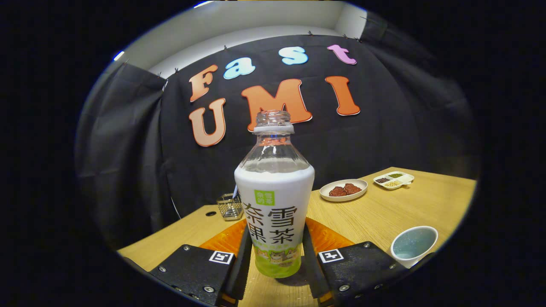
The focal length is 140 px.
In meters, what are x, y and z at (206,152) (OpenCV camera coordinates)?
(-0.405, -0.046, 0.733)

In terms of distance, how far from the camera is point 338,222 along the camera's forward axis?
0.266 meters

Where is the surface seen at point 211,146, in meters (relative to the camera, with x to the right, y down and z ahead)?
(-0.368, -0.081, 0.726)

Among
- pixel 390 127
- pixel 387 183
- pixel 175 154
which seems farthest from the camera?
pixel 175 154

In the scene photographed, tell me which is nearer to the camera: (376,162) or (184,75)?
(376,162)

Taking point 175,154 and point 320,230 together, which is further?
point 175,154

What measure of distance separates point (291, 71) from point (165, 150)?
100.6 centimetres

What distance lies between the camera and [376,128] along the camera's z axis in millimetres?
628

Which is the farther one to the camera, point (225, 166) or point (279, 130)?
point (225, 166)

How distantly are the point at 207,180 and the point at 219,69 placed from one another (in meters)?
0.877

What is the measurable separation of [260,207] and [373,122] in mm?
830

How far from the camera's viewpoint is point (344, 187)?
452mm

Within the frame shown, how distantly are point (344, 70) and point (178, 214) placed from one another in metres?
1.561

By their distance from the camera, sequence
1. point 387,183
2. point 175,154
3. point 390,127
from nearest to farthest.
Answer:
point 387,183 < point 390,127 < point 175,154

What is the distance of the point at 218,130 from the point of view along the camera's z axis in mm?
712

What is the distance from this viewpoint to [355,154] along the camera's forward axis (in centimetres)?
64.0

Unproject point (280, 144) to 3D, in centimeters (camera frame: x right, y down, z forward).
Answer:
(0.3, -1.1, 9.3)

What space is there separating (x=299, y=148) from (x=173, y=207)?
0.902 m

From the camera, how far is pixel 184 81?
77.4cm

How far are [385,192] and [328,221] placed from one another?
0.232 meters

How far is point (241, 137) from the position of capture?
27.40 inches

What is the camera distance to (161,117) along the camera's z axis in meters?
0.762

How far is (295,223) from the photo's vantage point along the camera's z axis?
9.3 cm
